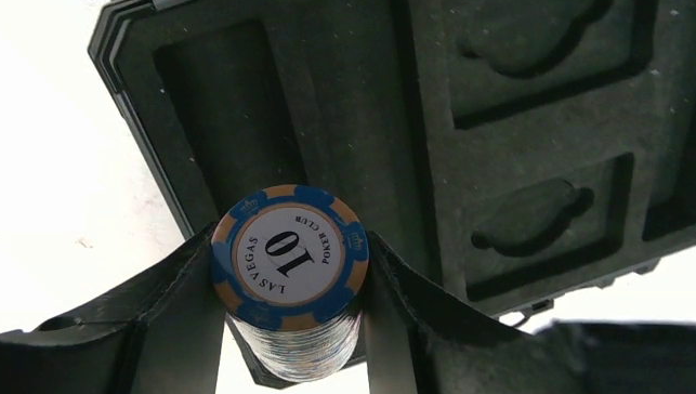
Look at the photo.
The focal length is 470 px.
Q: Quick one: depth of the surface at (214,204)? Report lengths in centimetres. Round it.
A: 19 cm
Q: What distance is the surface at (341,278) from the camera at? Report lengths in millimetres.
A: 113 mm
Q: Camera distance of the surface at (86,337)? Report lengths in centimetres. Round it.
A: 6 cm
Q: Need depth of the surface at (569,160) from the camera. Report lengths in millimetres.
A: 226 mm
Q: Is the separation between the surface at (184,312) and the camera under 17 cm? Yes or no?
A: yes
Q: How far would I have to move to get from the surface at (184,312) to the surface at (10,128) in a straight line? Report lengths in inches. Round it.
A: 7 in
